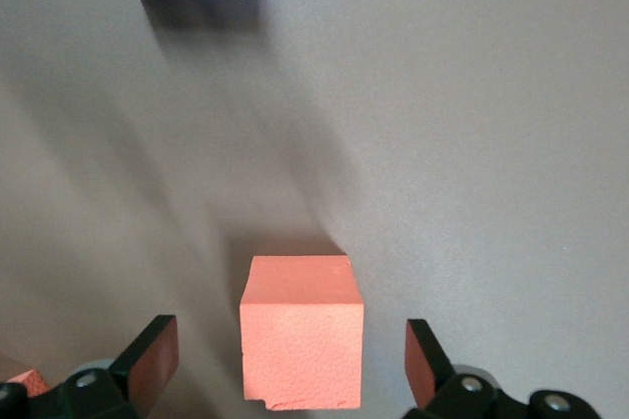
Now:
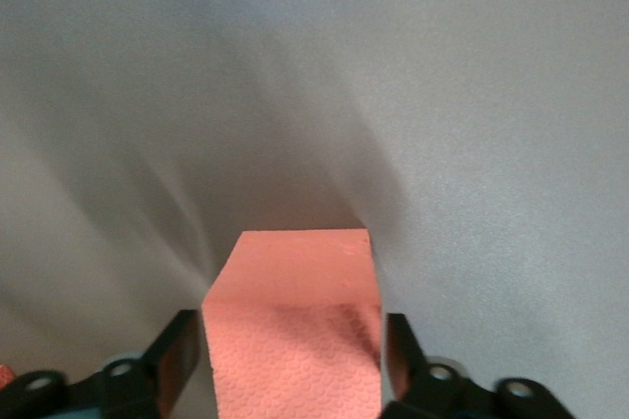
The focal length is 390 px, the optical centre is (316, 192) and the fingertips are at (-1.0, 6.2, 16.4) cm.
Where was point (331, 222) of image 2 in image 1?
[320, 250]
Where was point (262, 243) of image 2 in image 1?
[271, 264]
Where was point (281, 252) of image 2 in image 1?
[287, 272]
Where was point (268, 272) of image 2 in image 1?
[281, 285]
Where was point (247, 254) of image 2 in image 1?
[262, 272]
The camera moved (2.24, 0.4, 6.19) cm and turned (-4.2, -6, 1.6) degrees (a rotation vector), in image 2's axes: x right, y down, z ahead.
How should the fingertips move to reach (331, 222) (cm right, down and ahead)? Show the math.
Same point in image 1: (320, 250)
Lens distortion: small
Corrected for the turn = (320, 250) rotated by (4.2, 6, -1.6) degrees = (362, 221)
Parallax in x = 362 − 331 = 31 px
Pixels from centre = 362 − 316 = 46 px
Depth = (focal length × move right − pixels from centre × move ahead) ÷ parallax = (390 × 2.24 − 46 × 6.19) ÷ 31 = (873.6 − 284.74) ÷ 31 = 588.86 ÷ 31 = 19.0 cm
Right of the camera = (x − centre x) × depth ÷ focal length = (331 − 316) × 19.0 ÷ 390 = 0.7 cm
Down from the camera = (y − centre y) × depth ÷ focal length = (222 − 192) × 19.0 ÷ 390 = 1.5 cm
From the fingertips = (right, down, depth) − fingertips = (0.7, 1.5, 19.0) − (-1.0, 6.2, 16.4) = (1.7, -4.7, 2.6) cm
If I closed now, would that point be between the fingertips? no
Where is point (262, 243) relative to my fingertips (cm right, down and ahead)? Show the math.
Same point in image 1: (271, 264)
Lens distortion: small
Corrected for the turn = (271, 264) rotated by (4.2, 6, -1.6) degrees = (314, 235)
Parallax in x = 314 − 262 = 52 px
Pixels from centre = 314 − 316 = -2 px
Depth = (focal length × move right − pixels from centre × move ahead) ÷ parallax = (390 × 2.24 − (-2) × 6.19) ÷ 52 = (873.6 − (-12.38)) ÷ 52 = 885.98 ÷ 52 = 17.0 cm
Right of the camera = (x − centre x) × depth ÷ focal length = (262 − 316) × 17.0 ÷ 390 = -2.4 cm
Down from the camera = (y − centre y) × depth ÷ focal length = (243 − 192) × 17.0 ÷ 390 = 2.2 cm
From the fingertips = (right, down, depth) − fingertips = (-2.4, 2.2, 17.0) − (-1.0, 6.2, 16.4) = (-1.4, -4.0, 0.6) cm
If I closed now, would that point be between the fingertips? no
